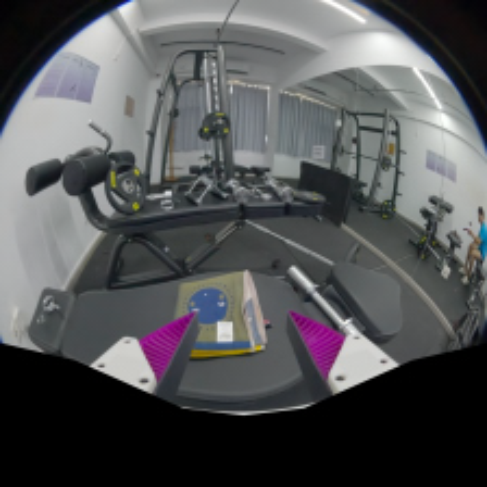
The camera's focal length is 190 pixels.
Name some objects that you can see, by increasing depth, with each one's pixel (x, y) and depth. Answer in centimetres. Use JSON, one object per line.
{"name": "black weight bench", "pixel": [98, 161], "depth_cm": 53.8}
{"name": "chrome dumbbell handle", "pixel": [298, 279], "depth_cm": 61.2}
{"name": "black weight plate", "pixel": [125, 185], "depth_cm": 72.4}
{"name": "black weight plate", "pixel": [307, 196], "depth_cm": 99.2}
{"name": "black flat panel", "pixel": [333, 185], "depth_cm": 234.7}
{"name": "black weight plate", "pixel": [388, 209], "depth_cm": 297.1}
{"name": "gray curtain", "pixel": [248, 105], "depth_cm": 377.5}
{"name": "gray curtain", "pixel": [303, 125], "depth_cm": 427.3}

